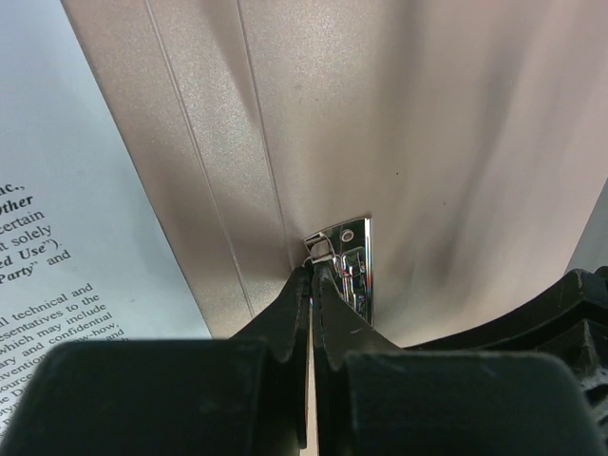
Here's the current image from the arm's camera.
depth reading for the text sheet seen at (x=66, y=237):
0.104 m
proximity winner the spot at (x=203, y=325) vs the spot at (x=73, y=207):
the spot at (x=73, y=207)
distant one of the spot at (x=137, y=261), the spot at (x=2, y=105):
the spot at (x=137, y=261)
